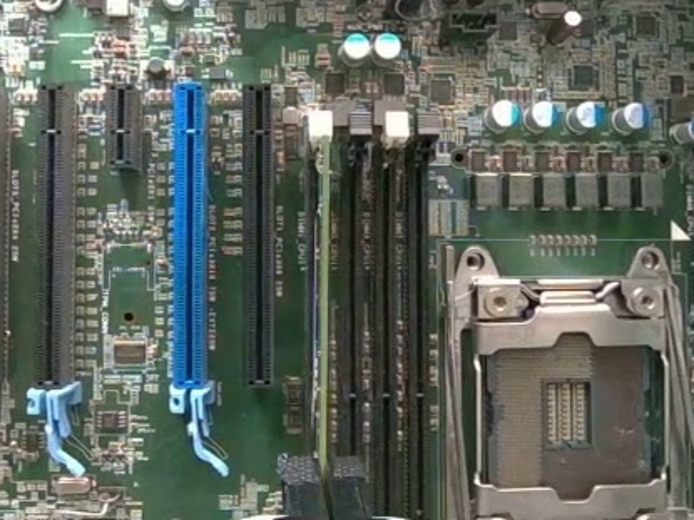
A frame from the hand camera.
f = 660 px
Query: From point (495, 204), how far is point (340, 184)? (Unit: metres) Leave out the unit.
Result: 0.049
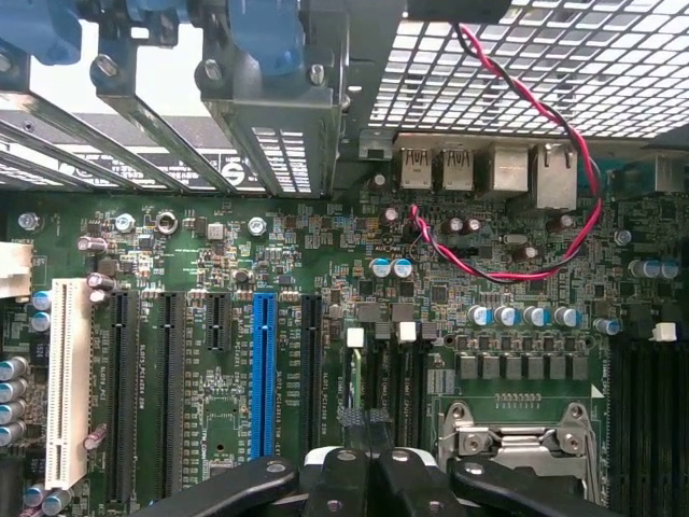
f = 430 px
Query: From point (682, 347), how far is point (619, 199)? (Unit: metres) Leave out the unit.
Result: 0.075
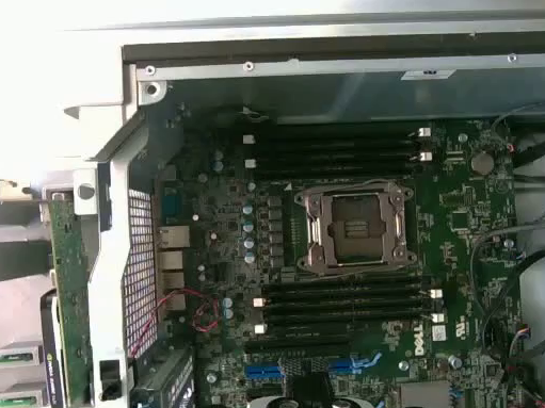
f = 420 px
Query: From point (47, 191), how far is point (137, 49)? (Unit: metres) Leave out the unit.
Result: 0.174
